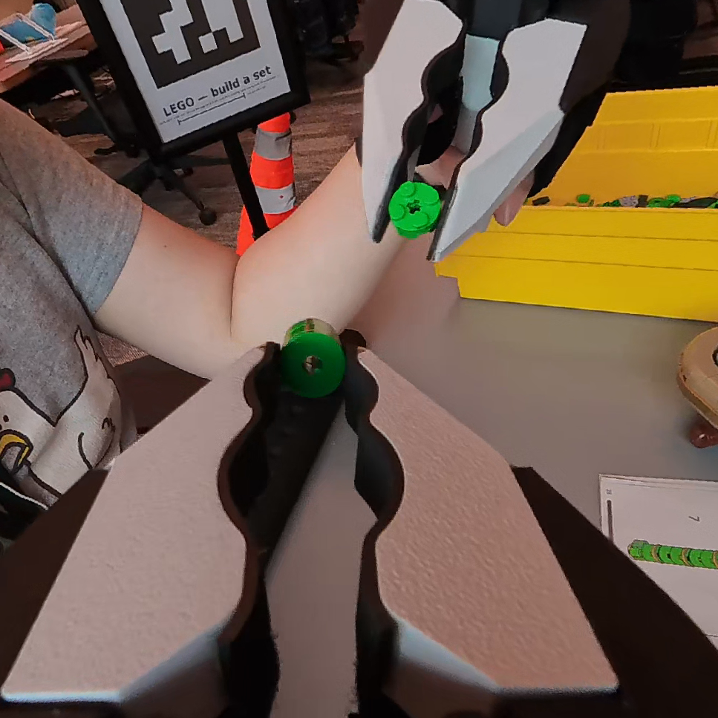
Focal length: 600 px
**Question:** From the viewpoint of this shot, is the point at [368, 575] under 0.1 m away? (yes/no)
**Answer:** Yes.

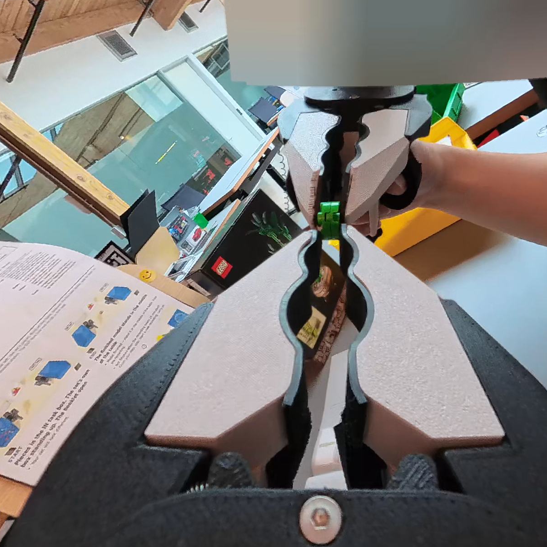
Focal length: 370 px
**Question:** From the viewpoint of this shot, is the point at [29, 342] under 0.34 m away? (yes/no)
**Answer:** No.

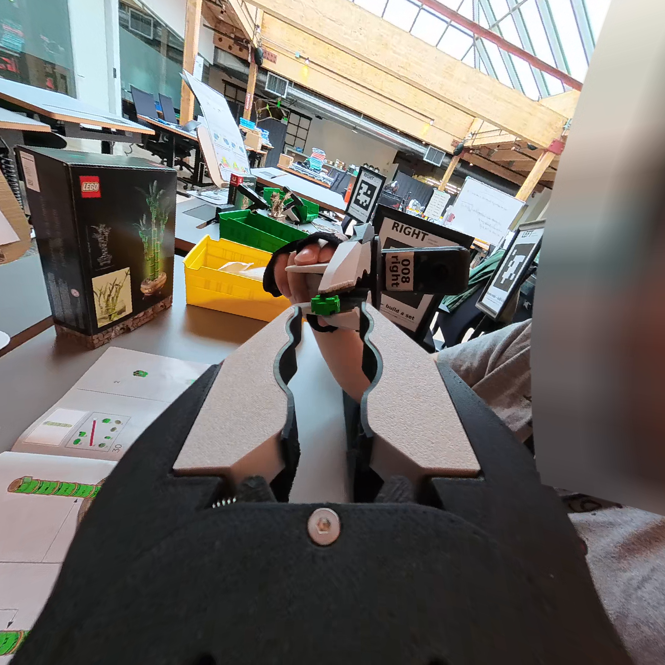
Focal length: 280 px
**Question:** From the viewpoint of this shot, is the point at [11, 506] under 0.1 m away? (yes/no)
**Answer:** No.

